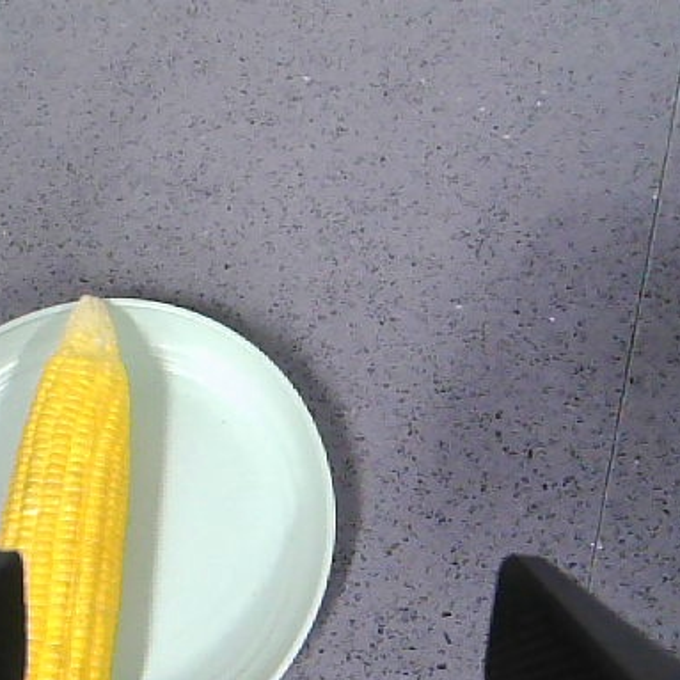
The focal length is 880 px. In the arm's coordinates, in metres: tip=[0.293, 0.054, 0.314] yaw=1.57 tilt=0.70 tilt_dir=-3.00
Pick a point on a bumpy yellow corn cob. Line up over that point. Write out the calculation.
Bumpy yellow corn cob: at (64, 510)
Going straight down, the gripper lands at: (316, 664)
Gap right in the picture ≈ -0.091 m
Gap up in the picture ≈ 0.052 m
Picture right, in the arm's axes = (cos(yaw), sin(yaw)) = (cos(1.57), sin(1.57)) = (0.001, 1.000)
Picture up, in the arm's axes = (-sin(yaw), cos(yaw)) = (-1.000, 0.001)
Move = gap right × picture right + gap up × picture up = -0.091 × (0.001, 1.000) + 0.052 × (-1.000, 0.001) = (-0.052, -0.091) m
Goal = tip + move = (0.293, 0.054) + (-0.052, -0.091) = (0.241, -0.037) m
Distance to move = √((-0.052)² + (-0.091)²) = 0.105 m
Lined up to begin with (within 0.02 m)? 0.105 ≥ 0.02, so no
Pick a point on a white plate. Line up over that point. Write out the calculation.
White plate: at (231, 537)
Going straight down, the gripper lands at: (316, 664)
Gap right in the picture ≈ -0.034 m
Gap up in the picture ≈ 0.049 m
Picture right, in the arm's axes = (cos(yaw), sin(yaw)) = (cos(1.57), sin(1.57)) = (0.001, 1.000)
Picture up, in the arm's axes = (-sin(yaw), cos(yaw)) = (-1.000, 0.001)
Move = gap right × picture right + gap up × picture up = -0.034 × (0.001, 1.000) + 0.049 × (-1.000, 0.001) = (-0.049, -0.034) m
Goal = tip + move = (0.293, 0.054) + (-0.049, -0.034) = (0.244, 0.020) m
Distance to move = √((-0.049)² + (-0.034)²) = 0.060 m
Lined up to begin with (within 0.02 m)? 0.060 ≥ 0.02, so no
